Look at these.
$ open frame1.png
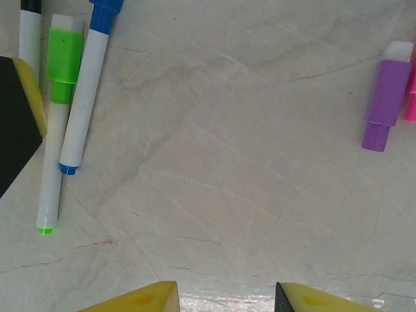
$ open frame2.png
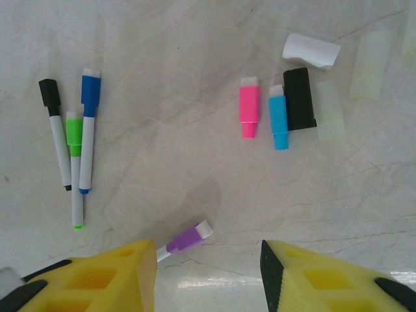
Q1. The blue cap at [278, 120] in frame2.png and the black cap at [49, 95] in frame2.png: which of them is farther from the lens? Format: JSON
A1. {"estimate": "black cap"}

